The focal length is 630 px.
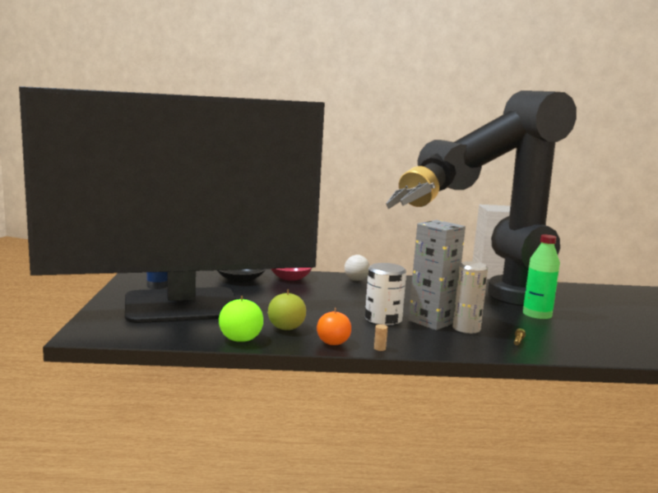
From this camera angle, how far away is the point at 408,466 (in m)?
2.137

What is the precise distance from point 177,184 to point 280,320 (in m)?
0.330

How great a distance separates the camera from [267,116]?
122.7cm

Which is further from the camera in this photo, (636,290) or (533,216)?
(636,290)

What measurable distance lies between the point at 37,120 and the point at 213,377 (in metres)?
1.768

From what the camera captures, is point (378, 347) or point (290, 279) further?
point (290, 279)

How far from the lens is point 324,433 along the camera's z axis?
2.310 m

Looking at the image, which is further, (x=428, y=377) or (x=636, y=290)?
(x=428, y=377)

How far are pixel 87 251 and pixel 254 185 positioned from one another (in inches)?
13.38

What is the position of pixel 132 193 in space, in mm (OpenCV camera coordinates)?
(-370, -100, 1189)

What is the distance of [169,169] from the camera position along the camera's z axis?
119.8 cm

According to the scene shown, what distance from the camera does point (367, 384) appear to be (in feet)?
8.921

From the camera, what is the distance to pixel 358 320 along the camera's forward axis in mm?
1255

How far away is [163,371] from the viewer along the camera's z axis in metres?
2.722

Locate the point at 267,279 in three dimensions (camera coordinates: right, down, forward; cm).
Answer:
(-14.4, 7.8, 148.0)

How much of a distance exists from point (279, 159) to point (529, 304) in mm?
604

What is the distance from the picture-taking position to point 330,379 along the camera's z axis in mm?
2745
